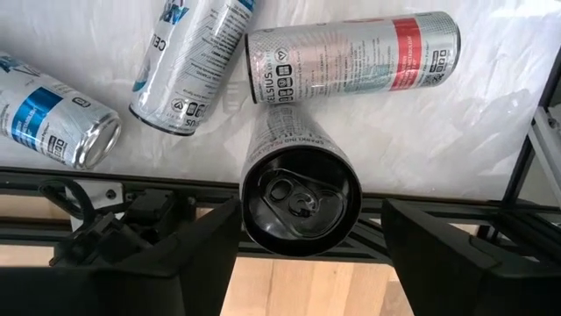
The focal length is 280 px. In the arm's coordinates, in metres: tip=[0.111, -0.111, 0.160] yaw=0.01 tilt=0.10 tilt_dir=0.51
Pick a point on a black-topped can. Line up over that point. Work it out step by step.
Black-topped can: pixel (301, 194)
Where the gripper would land: (302, 192)
Gap right in the image ≈ -0.001 m
Gap up in the image ≈ -0.001 m
Image right, in the arm's axes = (cos(yaw), sin(yaw)) = (cos(0.01), sin(0.01)) = (1.000, 0.010)
Image up, in the arm's axes = (-sin(yaw), cos(yaw)) = (-0.010, 1.000)
Move = gap right × image right + gap up × image up = -0.001 × (1.000, 0.010) + (-0.001) × (-0.010, 1.000) = (-0.001, -0.001) m
Target = tip + move = (0.111, -0.111) + (-0.001, -0.001) = (0.110, -0.112) m
Length of the move = √((-0.001)² + (-0.001)²) = 0.001 m
Lined up before the move (within 0.02 m)? 0.001 < 0.02, so yes
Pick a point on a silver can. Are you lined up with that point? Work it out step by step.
Silver can: pixel (55, 121)
Where the gripper would land: (302, 192)
Gap right in the image ≈ -0.166 m
Gap up in the image ≈ 0.018 m
Image right, in the arm's axes = (cos(yaw), sin(yaw)) = (cos(0.01), sin(0.01)) = (1.000, 0.010)
Image up, in the arm's axes = (-sin(yaw), cos(yaw)) = (-0.010, 1.000)
Move = gap right × image right + gap up × image up = -0.166 × (1.000, 0.010) + 0.018 × (-0.010, 1.000) = (-0.166, 0.016) m
Target = tip + move = (0.111, -0.111) + (-0.166, 0.016) = (-0.055, -0.095) m
Length of the move = √((-0.166)² + 0.016²) = 0.167 m
Lined up (within 0.02 m)? 0.167 ≥ 0.02, so no
